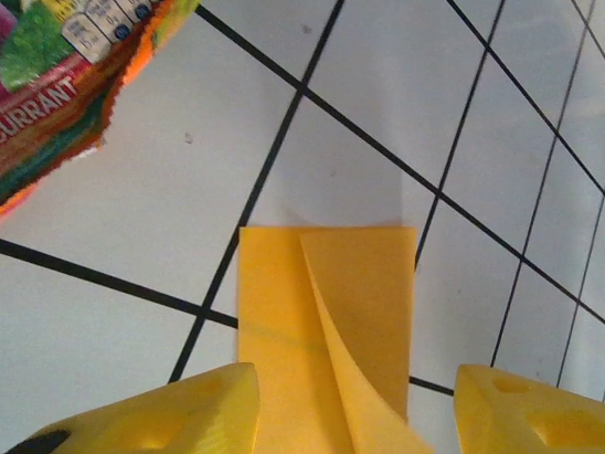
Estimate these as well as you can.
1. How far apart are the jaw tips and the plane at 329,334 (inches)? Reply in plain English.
The straight-line distance between the gripper tips and the plane at 329,334 is 4.1 in.
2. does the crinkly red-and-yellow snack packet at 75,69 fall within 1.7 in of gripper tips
No.
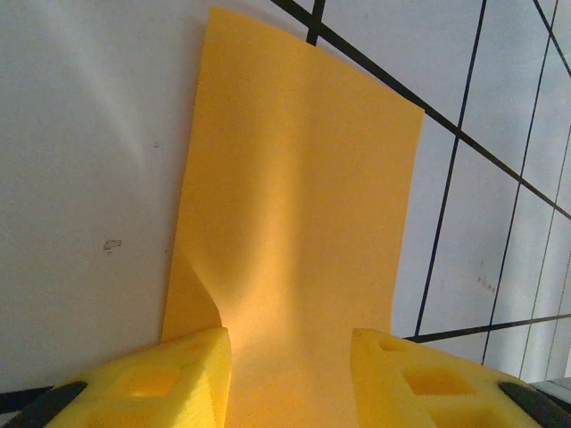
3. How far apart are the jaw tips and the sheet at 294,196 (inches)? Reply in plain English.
The straight-line distance between the gripper tips and the sheet at 294,196 is 1.6 in.
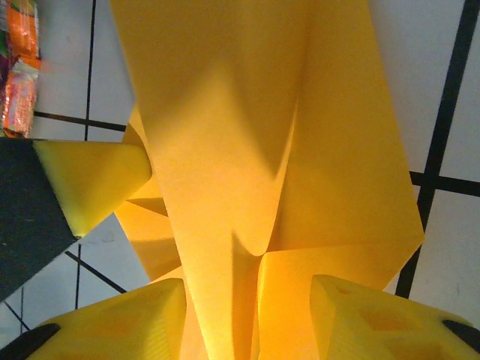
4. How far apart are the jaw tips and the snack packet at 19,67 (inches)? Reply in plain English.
The straight-line distance between the gripper tips and the snack packet at 19,67 is 9.2 in.
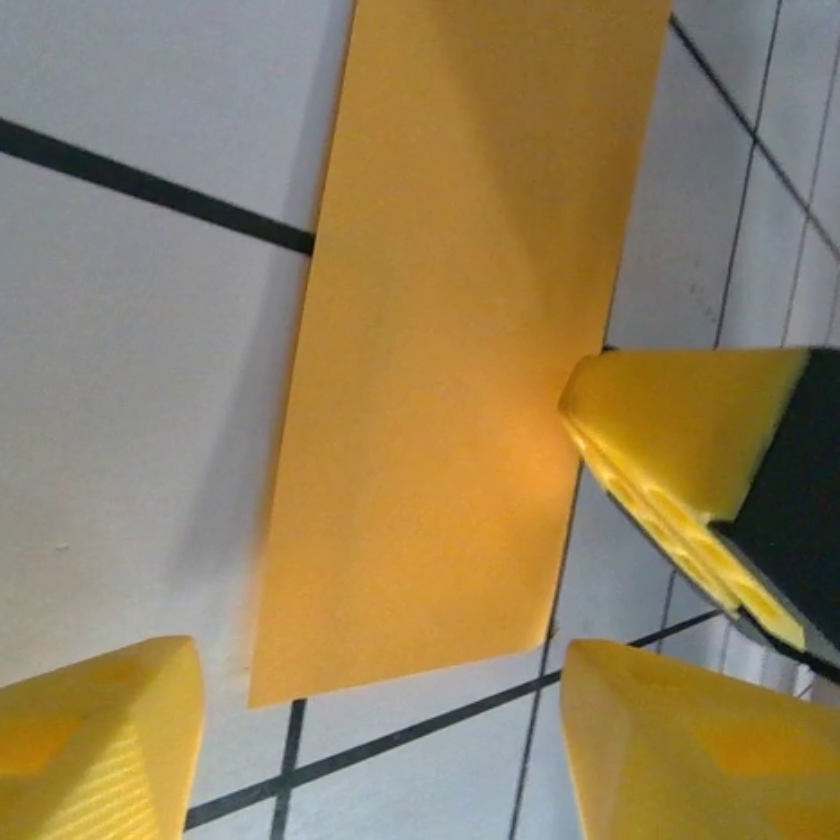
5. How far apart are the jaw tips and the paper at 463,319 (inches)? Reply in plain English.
The straight-line distance between the gripper tips and the paper at 463,319 is 3.3 in.
